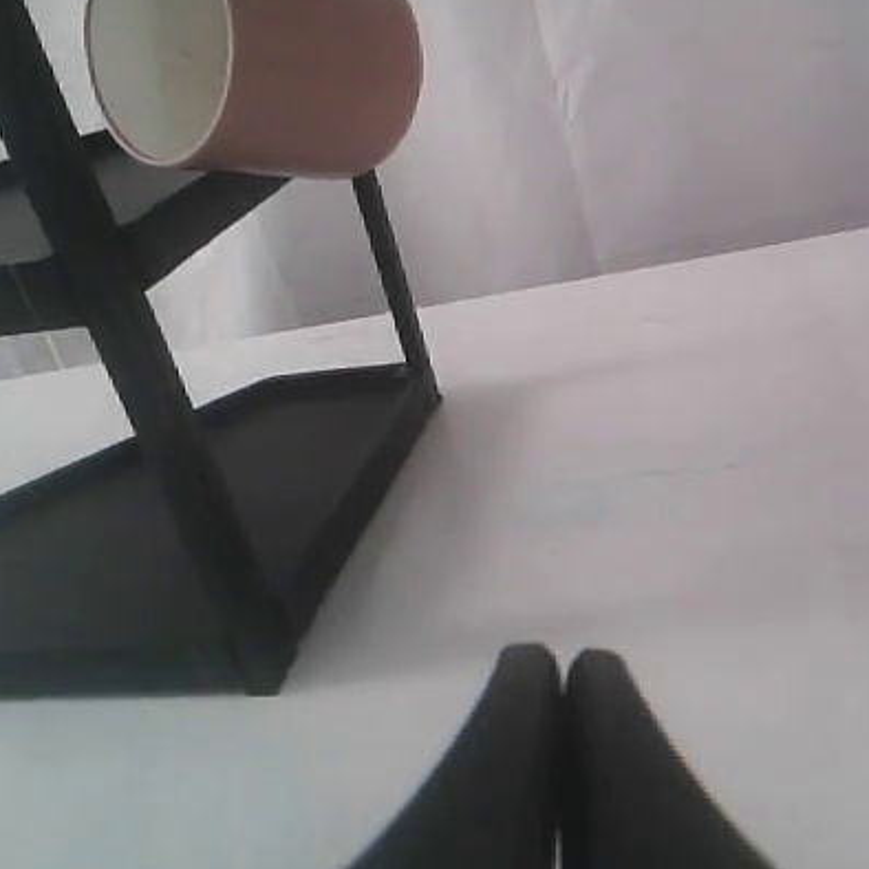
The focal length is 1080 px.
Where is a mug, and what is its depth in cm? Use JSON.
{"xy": [265, 56], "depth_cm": 35.2}
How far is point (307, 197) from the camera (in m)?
0.840
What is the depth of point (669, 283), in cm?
71.5
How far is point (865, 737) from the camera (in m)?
0.345
